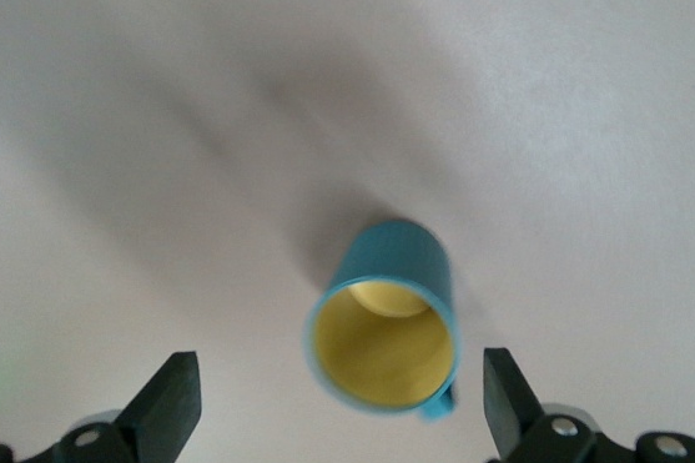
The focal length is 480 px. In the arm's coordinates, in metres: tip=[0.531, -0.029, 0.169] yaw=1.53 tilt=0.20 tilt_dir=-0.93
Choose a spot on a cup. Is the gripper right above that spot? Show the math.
Cup: at (383, 336)
Going straight down, the gripper lands at: (394, 210)
Error right in the image ≈ -0.003 m
Error up in the image ≈ -0.077 m
Image right, in the arm's axes = (cos(yaw), sin(yaw)) = (cos(1.53), sin(1.53)) = (0.041, 0.999)
Image up, in the arm's axes = (-sin(yaw), cos(yaw)) = (-0.999, 0.041)
Move = error right × image right + error up × image up = -0.003 × (0.041, 0.999) + (-0.077) × (-0.999, 0.041) = (0.077, -0.006) m
Target = tip + move = (0.531, -0.029) + (0.077, -0.006) = (0.608, -0.035) m
Distance to move = √(0.077² + (-0.006)²) = 0.077 m
Lined up (within 0.02 m)? 0.077 ≥ 0.02, so no
